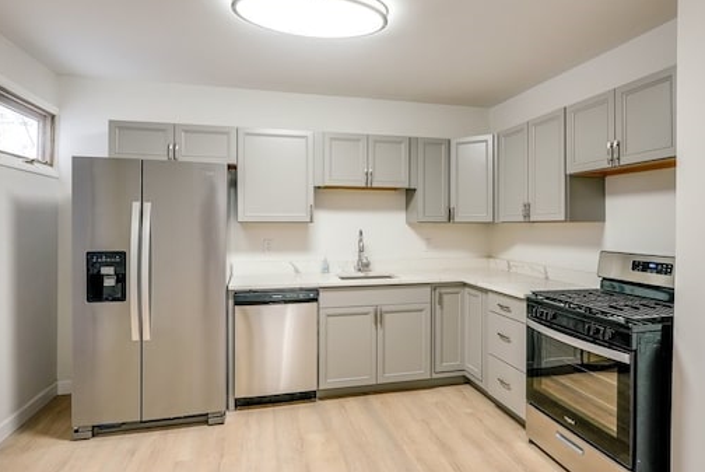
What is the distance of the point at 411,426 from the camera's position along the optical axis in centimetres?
295

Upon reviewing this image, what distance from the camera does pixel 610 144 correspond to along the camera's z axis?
8.20ft

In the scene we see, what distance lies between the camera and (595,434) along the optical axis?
2.13 m

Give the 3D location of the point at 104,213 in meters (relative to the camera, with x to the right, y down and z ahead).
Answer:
(-1.58, -0.15, 2.85)

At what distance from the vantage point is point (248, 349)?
10.6 ft

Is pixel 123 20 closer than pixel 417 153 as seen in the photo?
Yes

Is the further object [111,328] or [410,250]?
[410,250]

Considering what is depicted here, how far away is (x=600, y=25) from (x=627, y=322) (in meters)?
1.73

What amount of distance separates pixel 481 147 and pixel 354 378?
7.28 feet

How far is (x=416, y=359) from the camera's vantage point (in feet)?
11.7

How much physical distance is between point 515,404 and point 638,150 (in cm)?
178

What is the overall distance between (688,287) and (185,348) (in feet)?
9.47

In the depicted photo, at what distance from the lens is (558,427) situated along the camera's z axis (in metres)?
2.40

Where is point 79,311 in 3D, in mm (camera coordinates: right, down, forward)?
(-1728, 476, 2860)

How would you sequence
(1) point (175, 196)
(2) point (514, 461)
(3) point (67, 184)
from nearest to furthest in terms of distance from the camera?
(2) point (514, 461), (1) point (175, 196), (3) point (67, 184)

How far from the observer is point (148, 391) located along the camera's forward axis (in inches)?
116

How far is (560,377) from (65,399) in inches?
142

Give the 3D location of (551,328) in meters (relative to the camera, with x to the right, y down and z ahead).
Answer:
(1.14, 0.52, 2.44)

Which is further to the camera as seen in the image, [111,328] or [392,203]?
[392,203]

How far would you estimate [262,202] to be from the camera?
361 centimetres

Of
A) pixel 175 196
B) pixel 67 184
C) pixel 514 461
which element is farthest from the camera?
pixel 67 184

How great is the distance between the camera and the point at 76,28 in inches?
105

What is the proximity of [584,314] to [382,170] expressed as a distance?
2.13 meters
